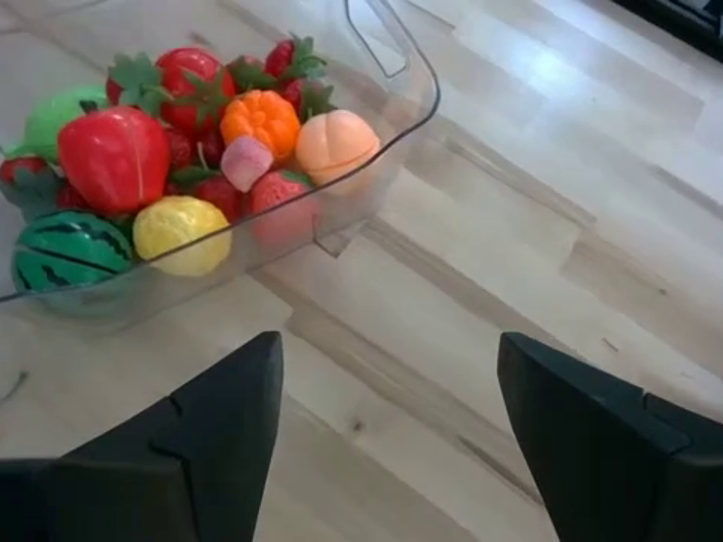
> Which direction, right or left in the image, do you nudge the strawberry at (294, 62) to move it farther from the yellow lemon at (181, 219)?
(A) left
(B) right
(B) right
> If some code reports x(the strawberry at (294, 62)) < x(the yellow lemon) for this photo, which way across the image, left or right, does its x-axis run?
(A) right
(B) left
(B) left
